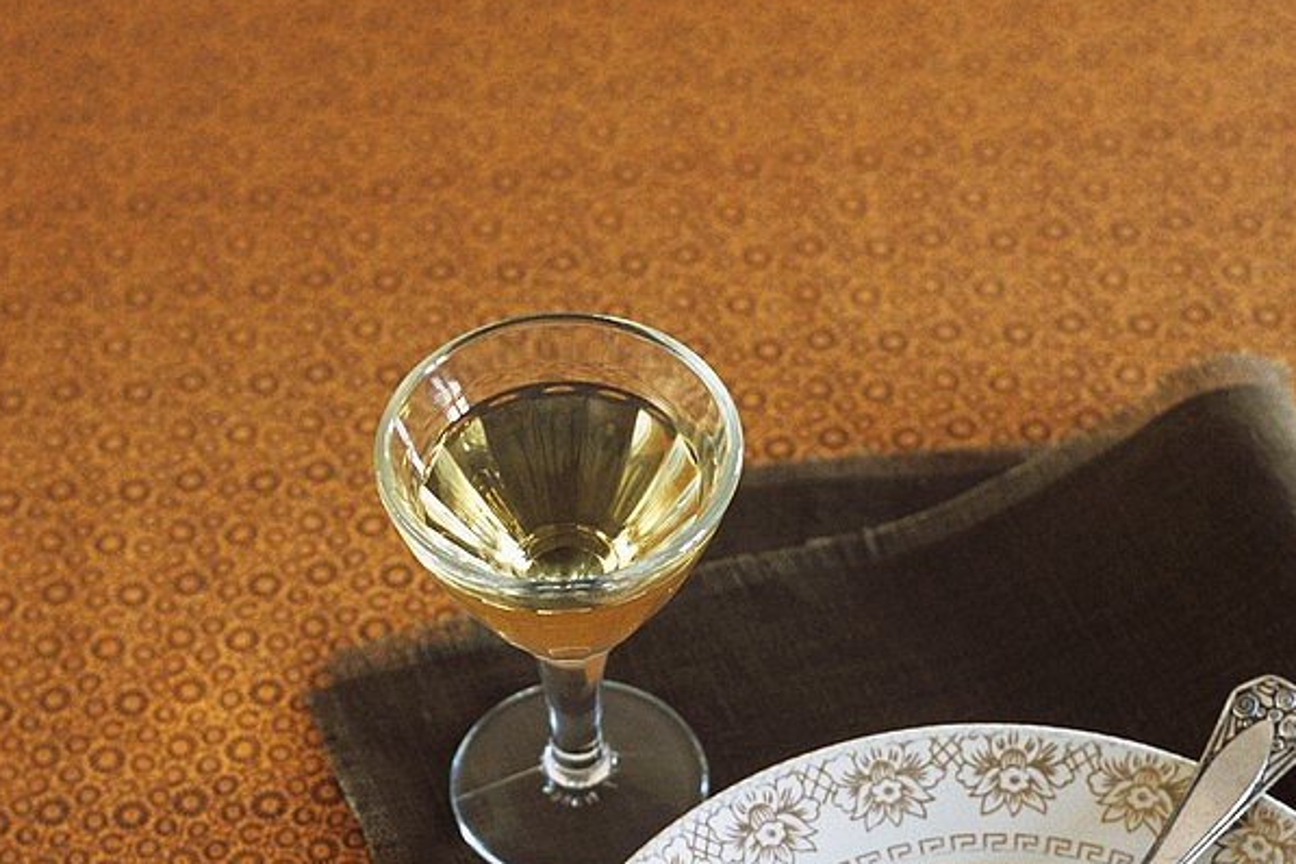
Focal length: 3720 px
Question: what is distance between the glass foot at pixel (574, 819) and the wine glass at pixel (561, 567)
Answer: Roughly 7 centimeters

